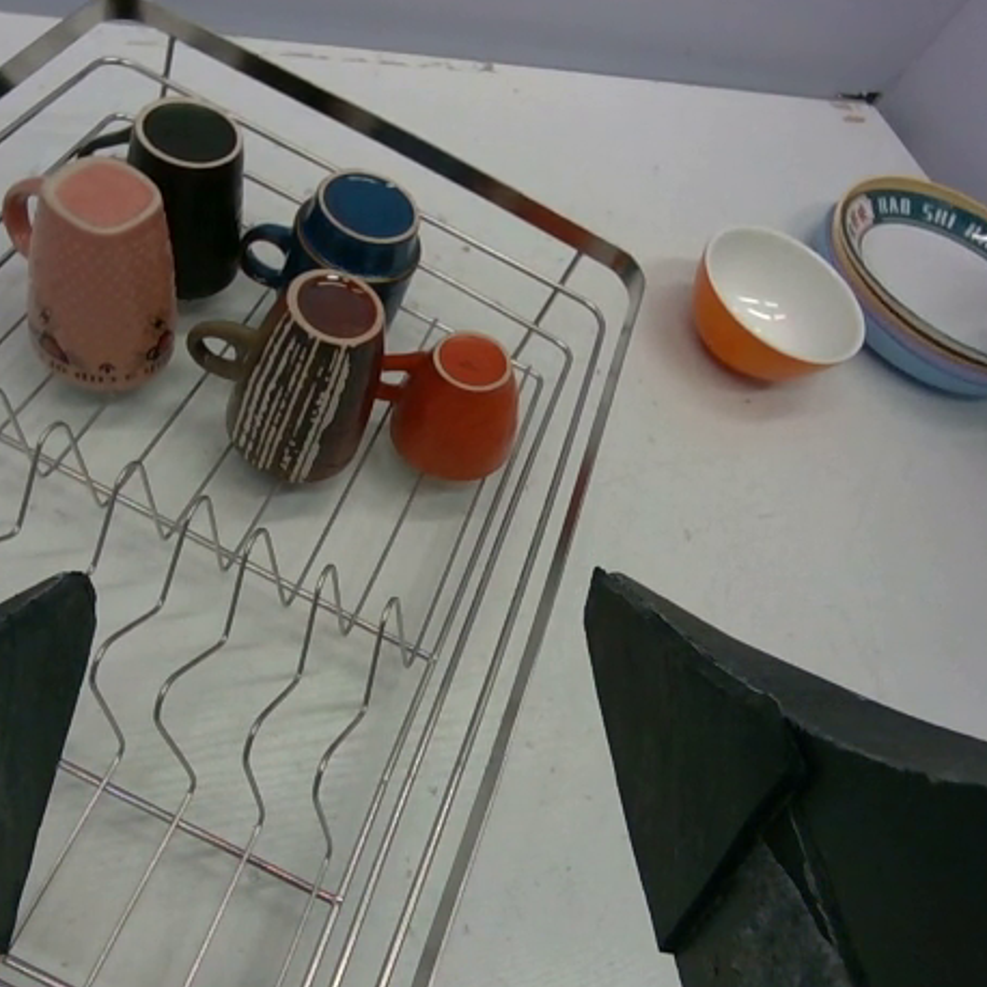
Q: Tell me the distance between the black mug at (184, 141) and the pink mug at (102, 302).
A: Measured point to point, the black mug at (184, 141) and the pink mug at (102, 302) are 3.5 inches apart.
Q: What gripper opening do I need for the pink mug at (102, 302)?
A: The width of the pink mug at (102, 302) is 2.5 inches.
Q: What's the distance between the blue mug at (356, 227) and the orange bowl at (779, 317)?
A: Straight-line distance, the blue mug at (356, 227) to the orange bowl at (779, 317): 13.8 inches.
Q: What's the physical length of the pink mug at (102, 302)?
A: From one end to the other, the pink mug at (102, 302) is roughly 3.9 inches.
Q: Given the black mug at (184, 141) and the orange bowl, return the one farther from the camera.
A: Checking the black mug at (184, 141) against the orange bowl, the farther from the camera turns out to be the orange bowl.
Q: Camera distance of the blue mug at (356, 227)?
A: From where the picture was taken, the blue mug at (356, 227) is about 15.0 inches away.
